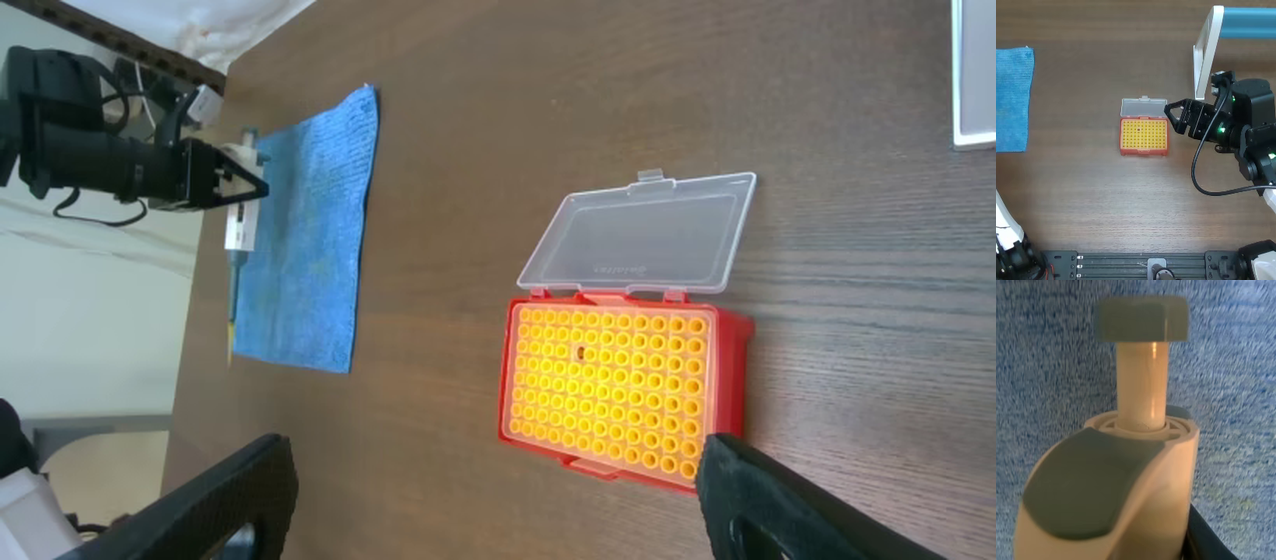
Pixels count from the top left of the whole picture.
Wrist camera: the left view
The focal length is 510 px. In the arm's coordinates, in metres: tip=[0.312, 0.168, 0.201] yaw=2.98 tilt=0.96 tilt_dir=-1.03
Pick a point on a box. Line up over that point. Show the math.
Box: pixel (624, 388)
Going straight down, the gripper lands at: (788, 419)
Offset right in the image: about -0.057 m
Offset up in the image: about 0.013 m
Image right, in the arm's axes = (cos(yaw), sin(yaw)) = (cos(2.98), sin(2.98)) = (-0.987, 0.161)
Image up, in the arm's axes = (-sin(yaw), cos(yaw)) = (-0.161, -0.987)
Move = offset right * image right + offset up * image up = -0.057 * (-0.987, 0.161) + 0.013 * (-0.161, -0.987) = (0.054, -0.022) m
New position = tip + move = (0.312, 0.168) + (0.054, -0.022) = (0.366, 0.146) m
Distance to move = sqrt(0.054^2 + (-0.022)^2) = 0.058 m
Lined up to begin with (within 0.02 m)? 0.058 >= 0.02, so no
